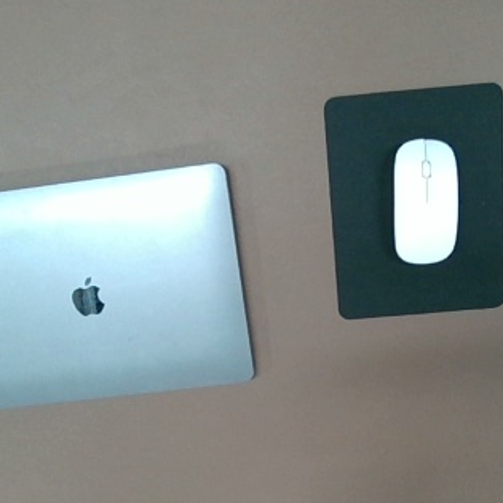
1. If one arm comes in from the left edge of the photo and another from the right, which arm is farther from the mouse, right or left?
Left
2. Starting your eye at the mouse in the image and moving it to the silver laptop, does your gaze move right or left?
Left
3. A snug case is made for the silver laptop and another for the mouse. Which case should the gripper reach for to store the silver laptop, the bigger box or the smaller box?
The bigger box
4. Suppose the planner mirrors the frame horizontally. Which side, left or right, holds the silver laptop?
Right
